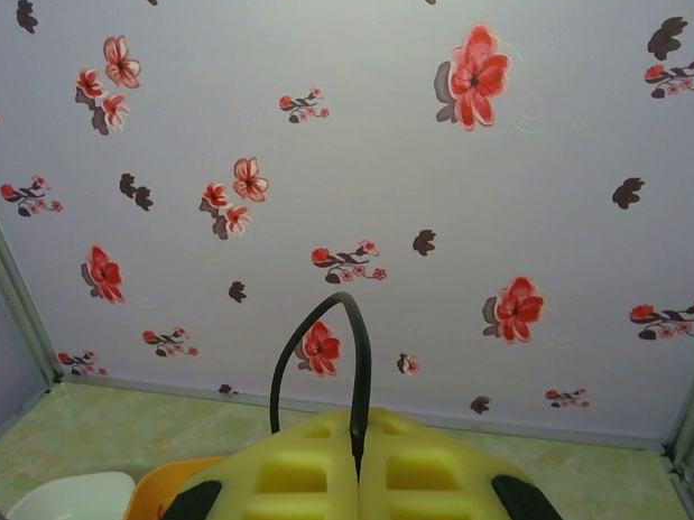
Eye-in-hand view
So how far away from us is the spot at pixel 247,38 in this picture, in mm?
570 mm.
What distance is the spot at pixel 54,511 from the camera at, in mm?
616 mm.
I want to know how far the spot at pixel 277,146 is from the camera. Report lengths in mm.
627 mm.
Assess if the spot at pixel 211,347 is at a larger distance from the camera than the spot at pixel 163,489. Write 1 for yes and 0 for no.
1
